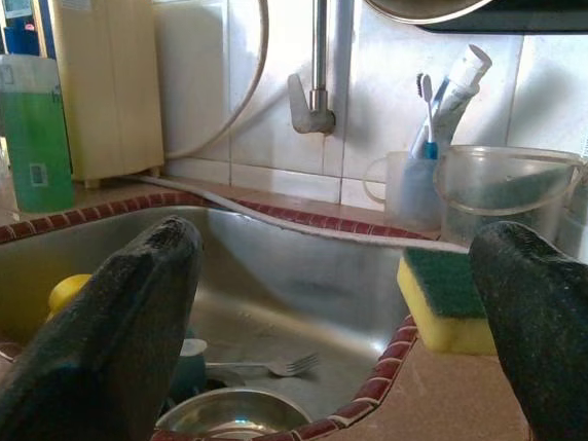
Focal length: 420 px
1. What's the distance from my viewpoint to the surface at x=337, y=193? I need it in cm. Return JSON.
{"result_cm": 55.9}
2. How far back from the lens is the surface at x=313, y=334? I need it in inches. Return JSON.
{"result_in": 20.0}
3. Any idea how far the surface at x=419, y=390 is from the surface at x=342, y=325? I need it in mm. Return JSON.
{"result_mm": 290}
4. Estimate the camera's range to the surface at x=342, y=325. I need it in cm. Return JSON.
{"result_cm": 49.0}
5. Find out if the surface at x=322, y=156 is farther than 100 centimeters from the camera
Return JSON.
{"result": false}
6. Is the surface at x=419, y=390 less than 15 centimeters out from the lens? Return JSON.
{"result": false}
